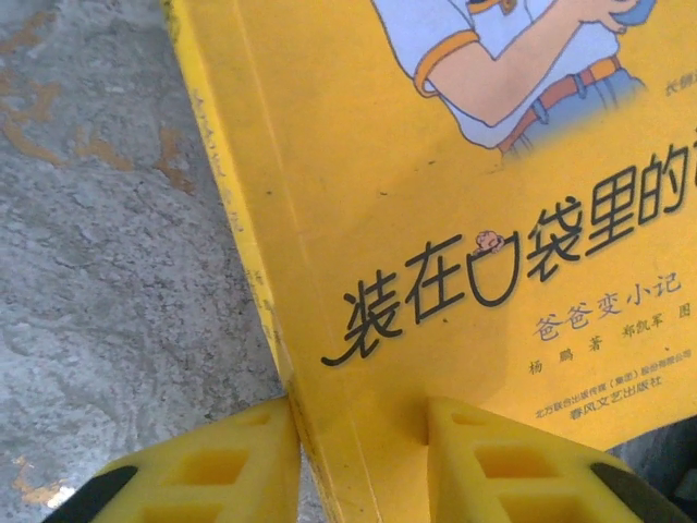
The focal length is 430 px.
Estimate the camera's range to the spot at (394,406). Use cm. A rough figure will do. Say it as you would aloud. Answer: Nine centimetres.
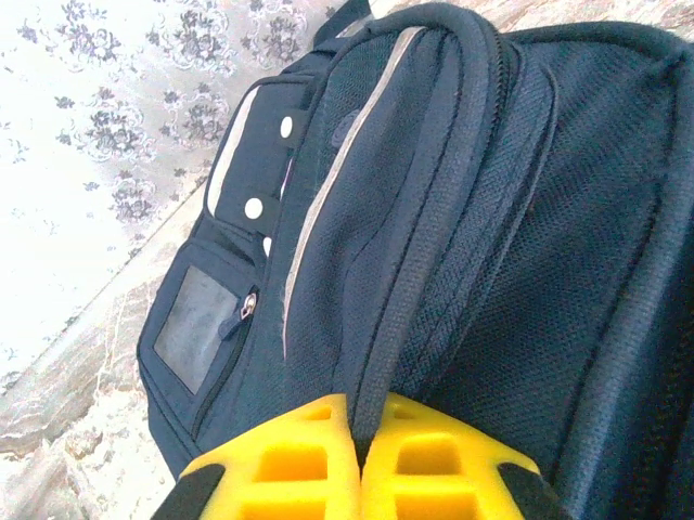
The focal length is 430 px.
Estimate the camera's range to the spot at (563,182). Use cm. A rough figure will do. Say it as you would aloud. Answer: Nine centimetres.
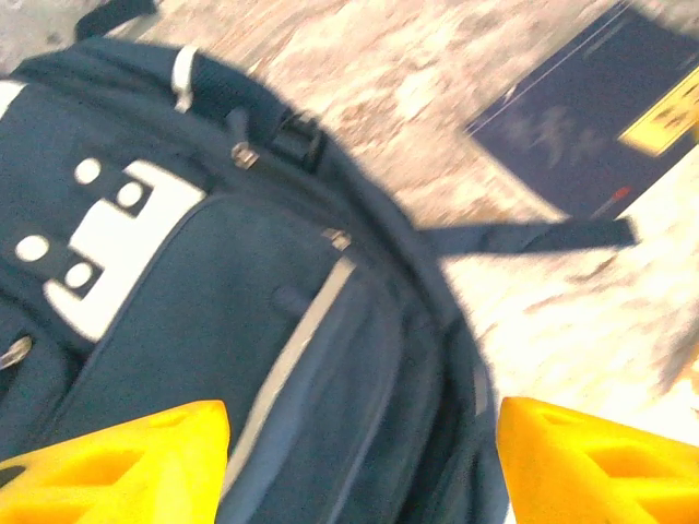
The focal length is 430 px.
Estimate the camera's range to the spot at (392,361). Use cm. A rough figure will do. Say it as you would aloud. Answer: Twenty-two centimetres.
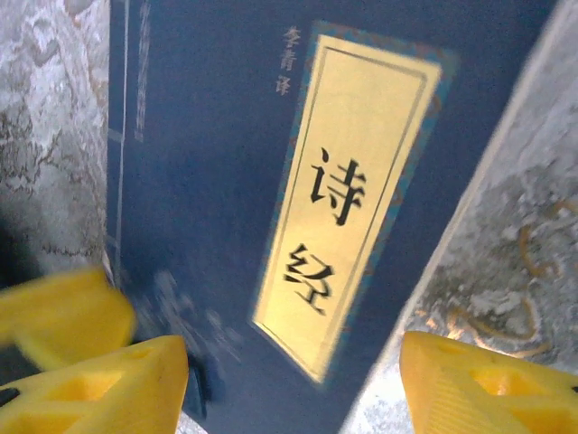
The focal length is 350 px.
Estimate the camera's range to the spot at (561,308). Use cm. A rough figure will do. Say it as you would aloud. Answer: Nine centimetres.
